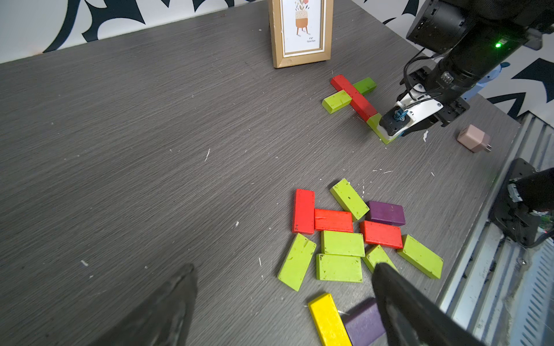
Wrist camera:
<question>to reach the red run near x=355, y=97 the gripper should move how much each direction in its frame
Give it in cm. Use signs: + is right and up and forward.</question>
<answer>15.7, 2.4, 37.0</answer>
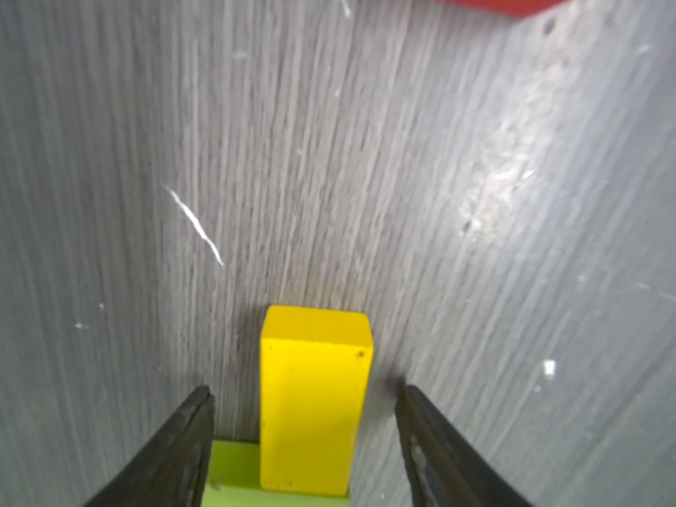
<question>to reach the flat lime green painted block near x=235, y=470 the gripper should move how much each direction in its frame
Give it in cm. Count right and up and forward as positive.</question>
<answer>-2.4, -2.6, -0.6</answer>
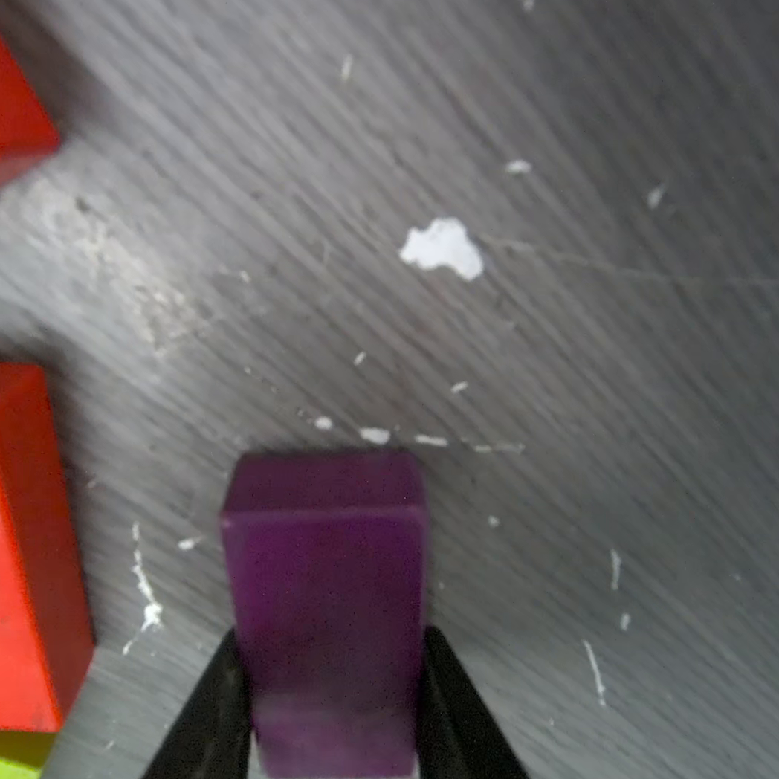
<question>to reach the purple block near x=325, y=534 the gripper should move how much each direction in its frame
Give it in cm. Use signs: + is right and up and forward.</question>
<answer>-0.3, 3.7, -1.0</answer>
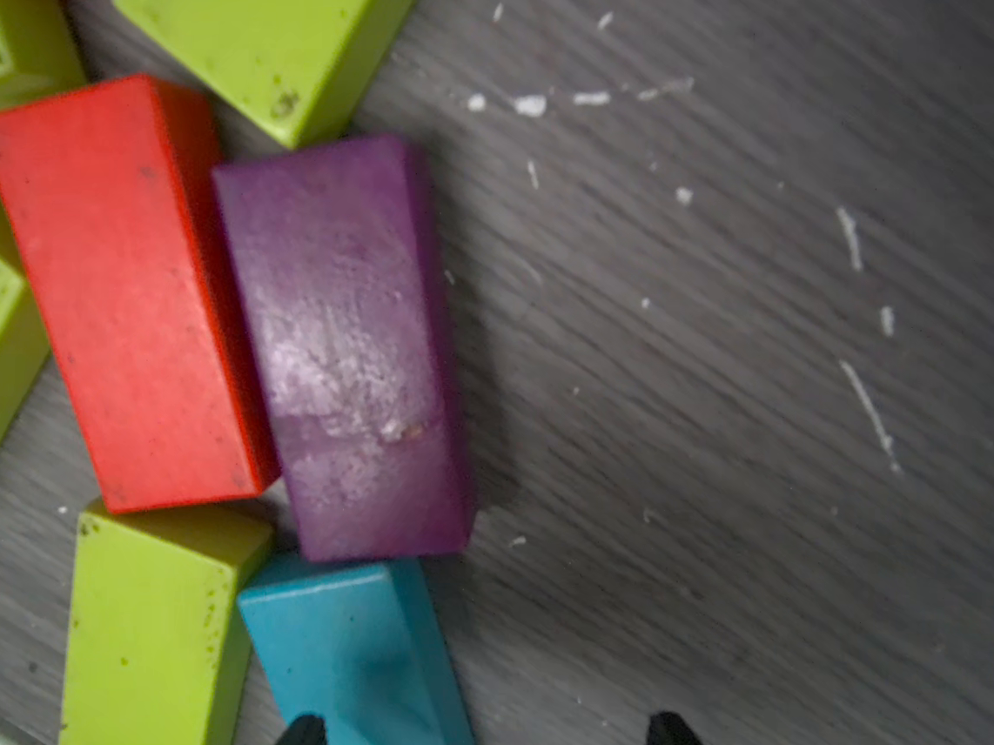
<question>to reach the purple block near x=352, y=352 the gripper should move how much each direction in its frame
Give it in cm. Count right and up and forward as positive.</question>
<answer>-2.2, 5.6, 1.9</answer>
